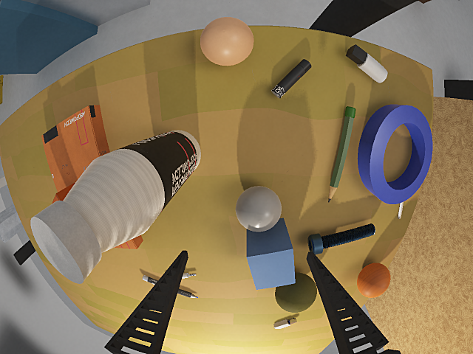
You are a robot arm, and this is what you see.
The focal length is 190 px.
[request] For a straight-on approach to the ball at pixel column 258, row 209, what lateral and vertical repositioning does the gripper need first in millimetres? Use a full sentence.
[reply] The sideways and vertical offset from the gripper's axis to the ball at pixel column 258, row 209 is 8 millimetres right and 29 millimetres up.
[request] For a straight-on approach to the ball at pixel column 297, row 294, what lateral and vertical repositioning does the gripper need first in millimetres? Use a full sentence.
[reply] The sideways and vertical offset from the gripper's axis to the ball at pixel column 297, row 294 is 62 millimetres right and 88 millimetres down.
[request] For a straight-on approach to the pencil at pixel column 342, row 150, what lateral and vertical repositioning does the gripper need first in millimetres? Use a full sentence.
[reply] The sideways and vertical offset from the gripper's axis to the pencil at pixel column 342, row 150 is 92 millimetres right and 75 millimetres up.
[request] For a straight-on approach to the bottle, what lateral and vertical repositioning does the gripper need first in millimetres? Use a full sentence.
[reply] The sideways and vertical offset from the gripper's axis to the bottle is 57 millimetres left and 73 millimetres up.
[request] For a straight-on approach to the ball at pixel column 227, row 41, what lateral and vertical repositioning does the gripper need first in millimetres? Use a full sentence.
[reply] The sideways and vertical offset from the gripper's axis to the ball at pixel column 227, row 41 is 16 millimetres left and 157 millimetres up.
